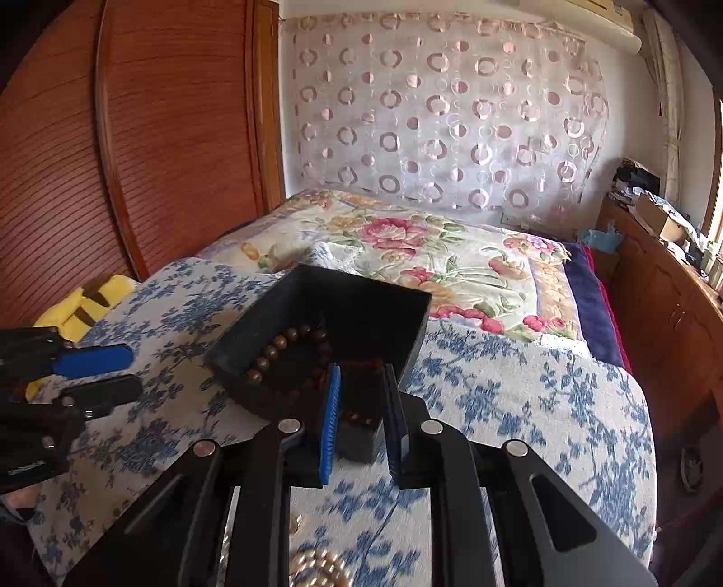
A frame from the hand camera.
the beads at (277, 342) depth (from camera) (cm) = 23.6
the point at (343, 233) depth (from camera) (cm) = 109.2
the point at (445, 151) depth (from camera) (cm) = 162.1
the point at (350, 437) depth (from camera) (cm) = 13.9
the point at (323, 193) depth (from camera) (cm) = 130.6
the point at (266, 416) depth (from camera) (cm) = 18.2
